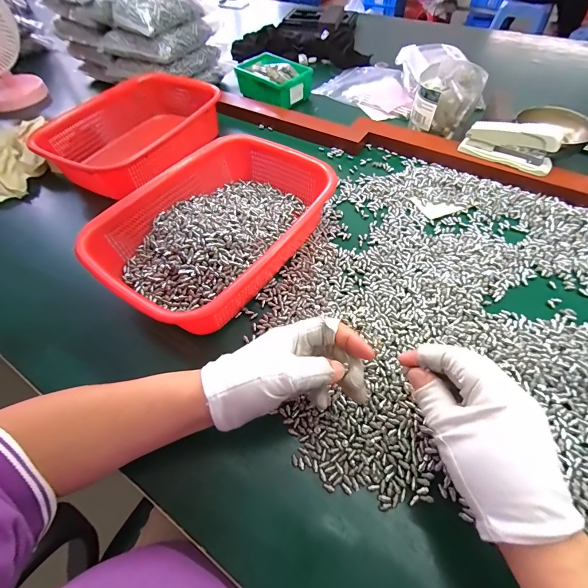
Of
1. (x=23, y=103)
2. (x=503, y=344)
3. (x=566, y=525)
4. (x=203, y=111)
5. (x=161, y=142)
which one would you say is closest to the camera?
(x=566, y=525)

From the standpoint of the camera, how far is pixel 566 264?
0.365 metres

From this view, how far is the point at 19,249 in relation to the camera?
23.67 inches

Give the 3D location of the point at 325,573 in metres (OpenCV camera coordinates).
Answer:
(0.024, 0.211, 0.225)

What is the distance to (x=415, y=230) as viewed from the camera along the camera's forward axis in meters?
0.411

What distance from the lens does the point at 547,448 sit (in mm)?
179

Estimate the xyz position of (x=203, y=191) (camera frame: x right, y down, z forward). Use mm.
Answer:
(-137, -156, 452)

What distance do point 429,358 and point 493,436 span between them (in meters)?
0.059

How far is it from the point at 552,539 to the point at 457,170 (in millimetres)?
472

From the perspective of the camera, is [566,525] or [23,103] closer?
[566,525]

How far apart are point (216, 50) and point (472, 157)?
1.960 ft

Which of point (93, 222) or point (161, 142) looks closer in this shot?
point (93, 222)

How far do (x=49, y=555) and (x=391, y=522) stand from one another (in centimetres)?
39.0

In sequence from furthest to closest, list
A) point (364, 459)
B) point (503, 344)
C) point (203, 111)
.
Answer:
point (203, 111) → point (503, 344) → point (364, 459)

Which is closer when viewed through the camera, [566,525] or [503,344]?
[566,525]

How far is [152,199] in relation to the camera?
0.389 m

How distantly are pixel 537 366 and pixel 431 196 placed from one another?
0.263 m

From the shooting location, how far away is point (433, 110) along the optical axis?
485 mm

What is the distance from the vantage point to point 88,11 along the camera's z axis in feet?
1.860

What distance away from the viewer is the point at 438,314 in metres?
0.329

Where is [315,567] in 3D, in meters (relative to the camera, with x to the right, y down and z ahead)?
(0.016, 0.208, 0.227)

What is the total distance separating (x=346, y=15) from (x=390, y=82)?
0.363m

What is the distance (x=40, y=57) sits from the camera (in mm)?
904
